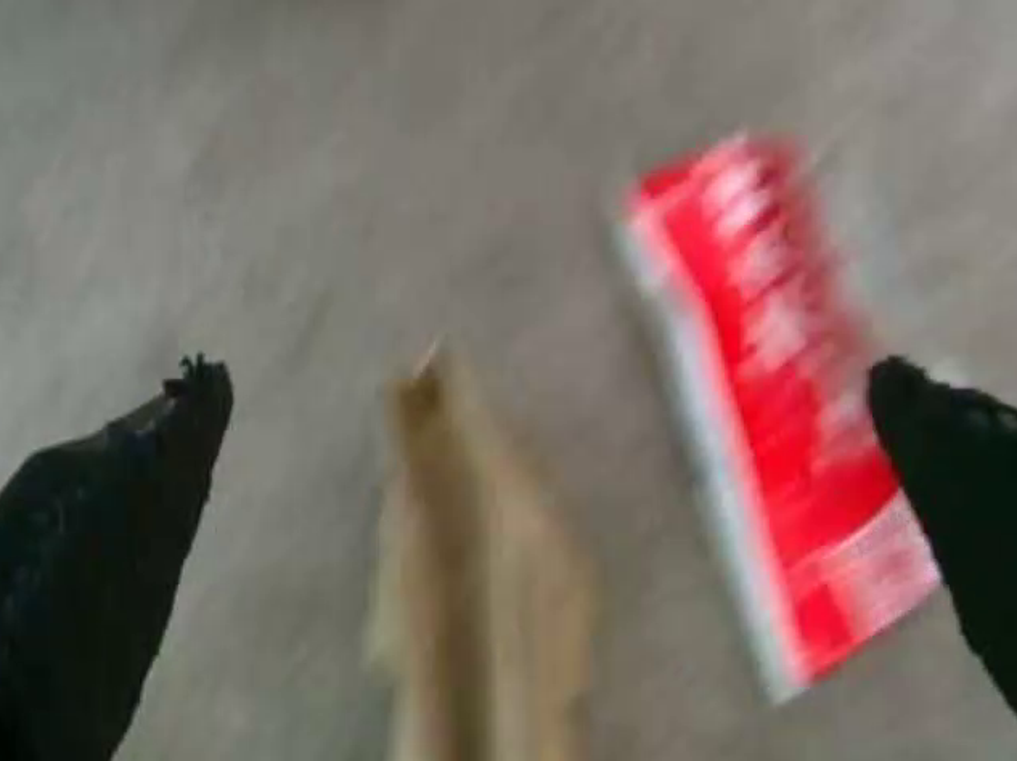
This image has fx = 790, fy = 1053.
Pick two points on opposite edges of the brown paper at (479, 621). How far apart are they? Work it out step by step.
Real span ≈ 7.8 cm
Edge pixels: (368, 624), (593, 619)
Span in pixels = sqrt((593 - 368)^2 + (624 - 619)^2) = 225 px
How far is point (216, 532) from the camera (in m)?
0.293
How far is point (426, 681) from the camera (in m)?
0.247
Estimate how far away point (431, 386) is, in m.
0.257
